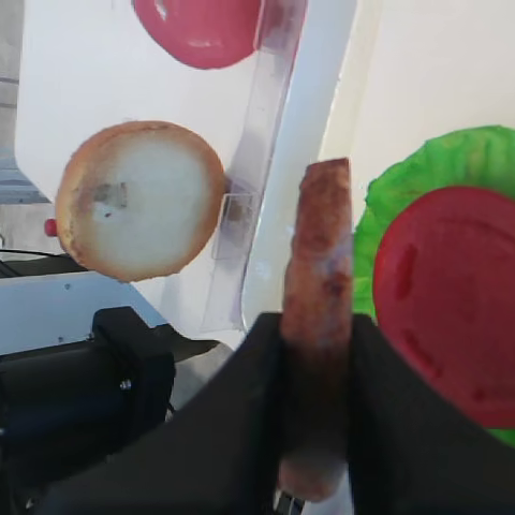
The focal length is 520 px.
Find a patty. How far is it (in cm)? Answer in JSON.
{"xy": [319, 247], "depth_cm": 11.1}
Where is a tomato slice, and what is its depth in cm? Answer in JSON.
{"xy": [483, 307], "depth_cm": 18.4}
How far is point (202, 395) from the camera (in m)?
0.08
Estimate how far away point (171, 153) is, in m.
0.29
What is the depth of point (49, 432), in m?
0.39
